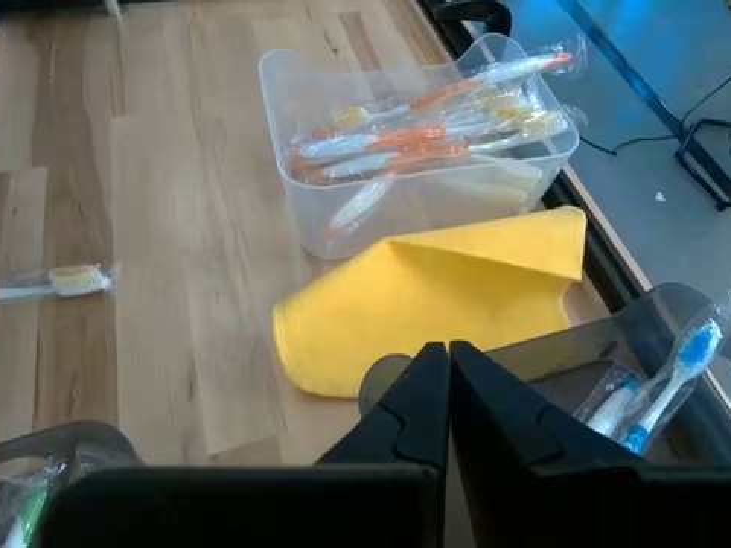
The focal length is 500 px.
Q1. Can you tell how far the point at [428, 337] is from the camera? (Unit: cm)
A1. 31.4

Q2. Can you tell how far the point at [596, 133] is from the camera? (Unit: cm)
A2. 181.5

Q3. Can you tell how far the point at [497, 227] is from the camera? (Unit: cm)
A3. 32.3

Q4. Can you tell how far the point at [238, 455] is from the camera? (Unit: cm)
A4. 27.7

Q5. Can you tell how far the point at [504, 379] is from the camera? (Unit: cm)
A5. 8.1

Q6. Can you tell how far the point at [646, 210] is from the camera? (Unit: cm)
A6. 159.2

